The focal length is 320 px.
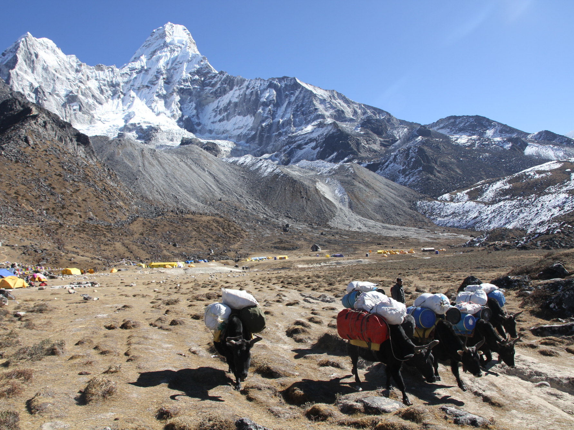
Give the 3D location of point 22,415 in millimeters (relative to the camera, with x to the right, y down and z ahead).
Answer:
(-3884, 2951, 4508)

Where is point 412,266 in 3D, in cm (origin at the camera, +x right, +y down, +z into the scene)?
(1384, 576, 3546)

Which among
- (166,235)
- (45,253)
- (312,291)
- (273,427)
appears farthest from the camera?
(166,235)

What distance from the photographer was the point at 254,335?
7261 millimetres

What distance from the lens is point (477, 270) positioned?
27.7 metres

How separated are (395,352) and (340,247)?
6765 cm

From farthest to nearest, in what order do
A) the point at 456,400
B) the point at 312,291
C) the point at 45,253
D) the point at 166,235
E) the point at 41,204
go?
the point at 166,235, the point at 41,204, the point at 45,253, the point at 312,291, the point at 456,400

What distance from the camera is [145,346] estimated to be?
8.17 meters

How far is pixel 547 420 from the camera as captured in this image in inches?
226

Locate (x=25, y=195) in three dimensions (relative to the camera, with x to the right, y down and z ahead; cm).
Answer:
(-4174, -306, 4902)

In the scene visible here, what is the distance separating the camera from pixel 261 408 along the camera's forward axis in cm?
557

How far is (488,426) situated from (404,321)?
2012 millimetres

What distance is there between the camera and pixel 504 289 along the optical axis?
54.3 ft

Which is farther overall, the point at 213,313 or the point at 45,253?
the point at 45,253

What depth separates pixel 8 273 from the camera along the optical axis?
71.2ft

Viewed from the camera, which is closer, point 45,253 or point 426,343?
point 426,343

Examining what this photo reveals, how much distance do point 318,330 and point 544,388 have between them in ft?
18.8

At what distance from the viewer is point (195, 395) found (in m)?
5.78

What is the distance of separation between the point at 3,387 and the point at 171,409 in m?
2.90

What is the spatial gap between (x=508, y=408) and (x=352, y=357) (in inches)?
114

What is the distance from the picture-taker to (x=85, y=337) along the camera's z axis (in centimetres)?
844

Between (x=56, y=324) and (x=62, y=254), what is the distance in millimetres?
34360
